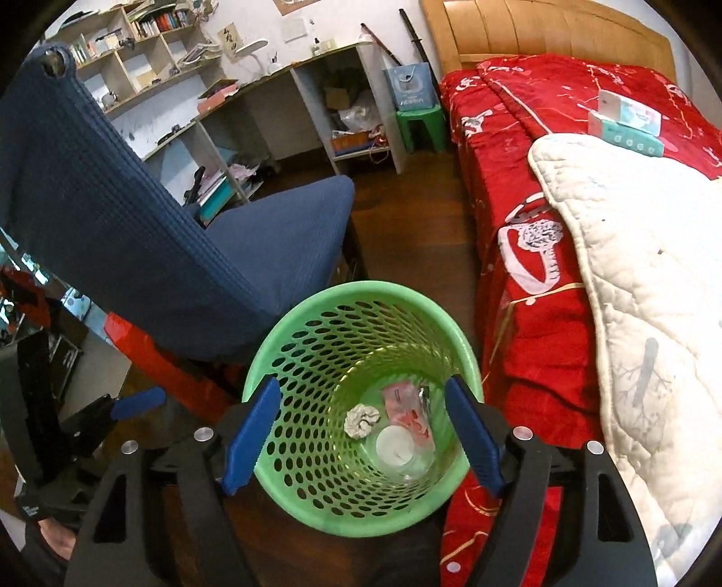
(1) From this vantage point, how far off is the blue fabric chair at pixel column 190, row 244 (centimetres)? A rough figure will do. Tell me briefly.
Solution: It's about 22 cm away.
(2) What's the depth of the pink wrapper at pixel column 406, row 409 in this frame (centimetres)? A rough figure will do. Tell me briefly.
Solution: Maybe 44 cm.
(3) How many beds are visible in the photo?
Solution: There is one bed visible in the photo.
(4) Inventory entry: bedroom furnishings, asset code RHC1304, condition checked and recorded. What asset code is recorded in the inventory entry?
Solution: Asset code RHC1304
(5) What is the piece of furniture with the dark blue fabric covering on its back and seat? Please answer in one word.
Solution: Chair
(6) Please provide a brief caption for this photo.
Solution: A gripper is positioned over a perforated green container in a furnished bedroom.
